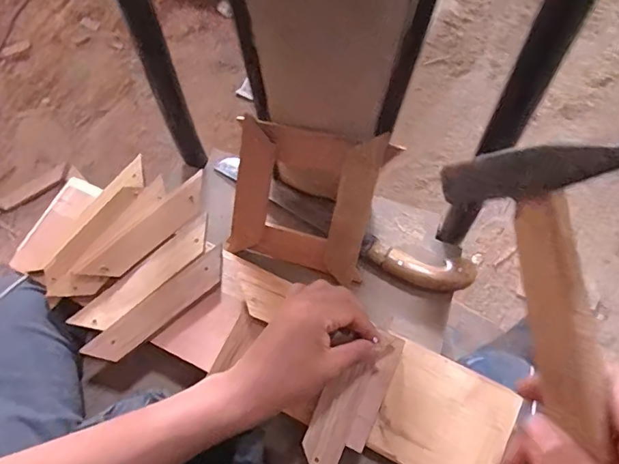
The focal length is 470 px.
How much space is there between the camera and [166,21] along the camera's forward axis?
1.213 metres

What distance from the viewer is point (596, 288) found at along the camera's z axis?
0.968 m

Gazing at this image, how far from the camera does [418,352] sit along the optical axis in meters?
0.481

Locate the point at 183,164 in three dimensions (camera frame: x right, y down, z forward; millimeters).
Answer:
(-163, -87, 609)

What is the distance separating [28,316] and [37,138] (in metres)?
0.846

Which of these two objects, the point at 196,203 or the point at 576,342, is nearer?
the point at 576,342

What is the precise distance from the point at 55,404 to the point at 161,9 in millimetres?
1078

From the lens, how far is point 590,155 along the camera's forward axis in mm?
163

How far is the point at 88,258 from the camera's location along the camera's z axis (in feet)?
1.630

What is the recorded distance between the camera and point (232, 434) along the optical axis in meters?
0.367

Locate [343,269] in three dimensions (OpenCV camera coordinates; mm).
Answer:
(36, 40, 502)

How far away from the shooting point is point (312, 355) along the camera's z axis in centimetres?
38.3

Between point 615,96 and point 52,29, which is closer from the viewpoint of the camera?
point 615,96

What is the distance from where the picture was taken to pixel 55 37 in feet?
4.045

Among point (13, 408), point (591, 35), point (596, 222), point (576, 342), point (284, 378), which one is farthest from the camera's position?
point (591, 35)

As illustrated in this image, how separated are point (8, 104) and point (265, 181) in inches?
39.77

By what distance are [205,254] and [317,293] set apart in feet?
0.463

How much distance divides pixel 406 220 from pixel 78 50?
1066mm

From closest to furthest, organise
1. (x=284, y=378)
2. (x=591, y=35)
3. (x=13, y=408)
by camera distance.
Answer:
(x=284, y=378)
(x=13, y=408)
(x=591, y=35)

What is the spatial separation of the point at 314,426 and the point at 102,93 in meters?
1.065

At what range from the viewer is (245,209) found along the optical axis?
1.710 feet

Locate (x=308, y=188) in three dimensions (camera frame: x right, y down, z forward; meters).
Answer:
(-0.002, -0.053, 0.579)

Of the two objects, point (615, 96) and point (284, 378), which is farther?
point (615, 96)
